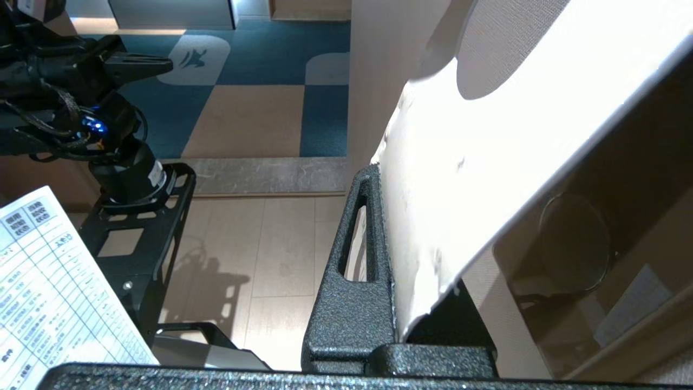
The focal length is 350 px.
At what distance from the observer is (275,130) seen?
5.929 ft

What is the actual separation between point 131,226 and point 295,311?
2.173ft

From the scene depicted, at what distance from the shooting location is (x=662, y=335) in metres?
0.10

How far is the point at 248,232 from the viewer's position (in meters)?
1.31

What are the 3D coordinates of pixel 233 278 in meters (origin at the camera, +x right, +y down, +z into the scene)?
(-0.383, 0.280, 1.179)

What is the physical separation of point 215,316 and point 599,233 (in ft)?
3.77

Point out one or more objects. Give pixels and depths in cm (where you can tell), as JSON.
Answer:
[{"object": "printed sheet", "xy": [49, 293], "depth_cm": 30.1}, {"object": "sign", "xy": [486, 141]}]

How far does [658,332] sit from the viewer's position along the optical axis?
0.322 ft

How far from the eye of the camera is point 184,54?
8.434ft

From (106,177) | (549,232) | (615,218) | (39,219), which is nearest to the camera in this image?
(615,218)

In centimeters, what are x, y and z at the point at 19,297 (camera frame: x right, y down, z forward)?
(-26.1, 8.1, 27.8)

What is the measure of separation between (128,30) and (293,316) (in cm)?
300.8

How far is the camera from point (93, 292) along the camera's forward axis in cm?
34.4

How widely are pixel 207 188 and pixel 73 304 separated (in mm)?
1206

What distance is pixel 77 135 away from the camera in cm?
45.4

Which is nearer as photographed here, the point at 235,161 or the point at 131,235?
the point at 131,235

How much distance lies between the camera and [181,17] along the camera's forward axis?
9.377 feet
